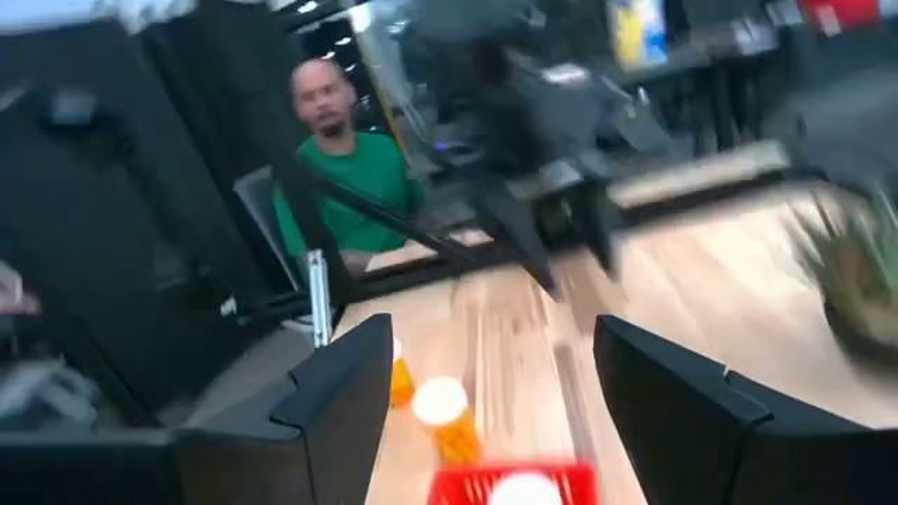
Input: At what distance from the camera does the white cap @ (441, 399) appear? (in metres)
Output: 0.384
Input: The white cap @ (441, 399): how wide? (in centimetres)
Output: 4.6
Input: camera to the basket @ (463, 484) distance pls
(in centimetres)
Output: 32.3
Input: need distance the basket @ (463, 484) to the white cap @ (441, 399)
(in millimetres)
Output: 76
